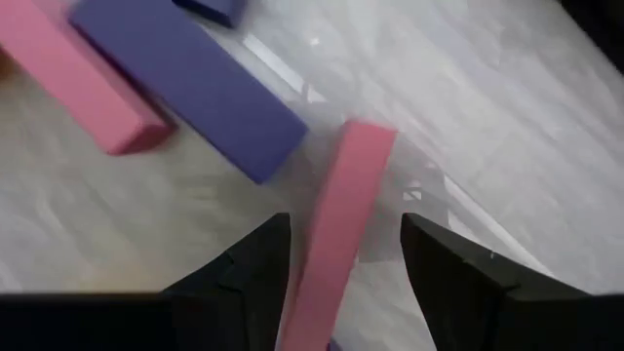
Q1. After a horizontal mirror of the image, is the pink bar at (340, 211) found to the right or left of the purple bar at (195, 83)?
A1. left

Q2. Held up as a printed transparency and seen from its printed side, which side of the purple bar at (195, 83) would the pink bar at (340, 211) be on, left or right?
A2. right

